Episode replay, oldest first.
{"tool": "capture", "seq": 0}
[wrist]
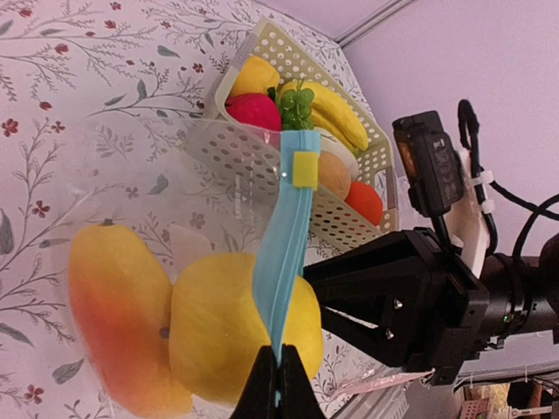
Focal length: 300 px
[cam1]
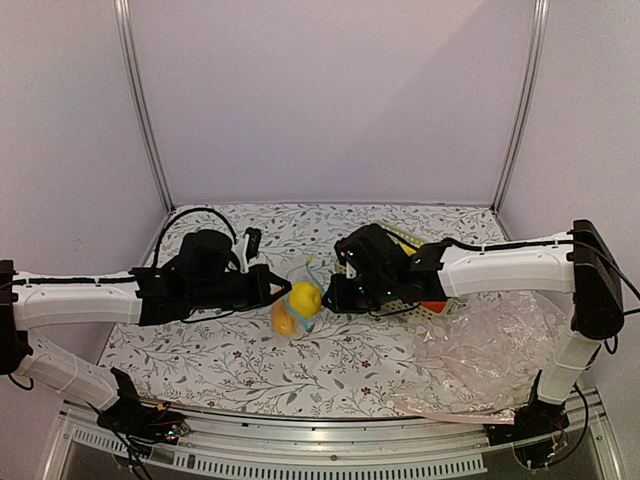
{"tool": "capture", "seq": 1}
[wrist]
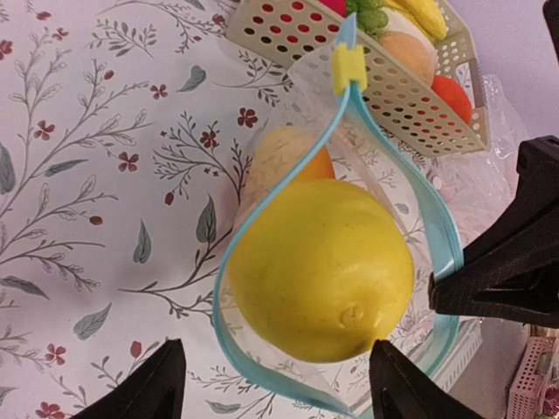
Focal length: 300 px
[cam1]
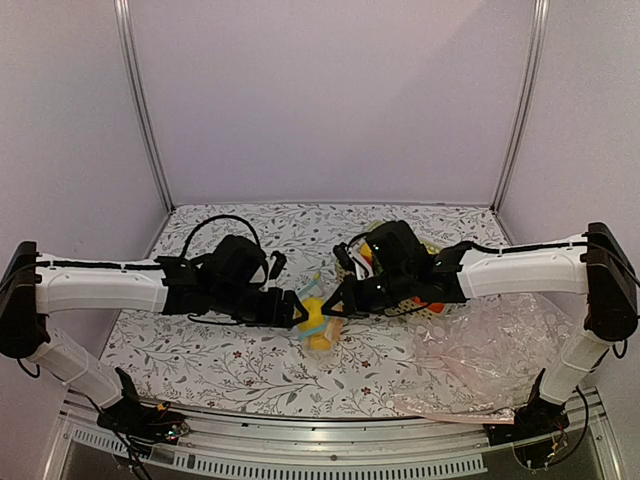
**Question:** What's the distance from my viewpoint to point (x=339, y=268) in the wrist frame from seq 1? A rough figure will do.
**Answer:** Estimated at 91 mm.

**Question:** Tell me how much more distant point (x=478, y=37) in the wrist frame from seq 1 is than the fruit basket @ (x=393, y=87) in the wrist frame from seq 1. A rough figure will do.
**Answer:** By about 258 mm.

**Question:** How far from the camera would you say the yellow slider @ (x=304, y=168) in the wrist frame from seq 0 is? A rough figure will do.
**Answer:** The depth is 98 mm.

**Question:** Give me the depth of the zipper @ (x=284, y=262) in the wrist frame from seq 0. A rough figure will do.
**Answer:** Somewhere near 84 mm.

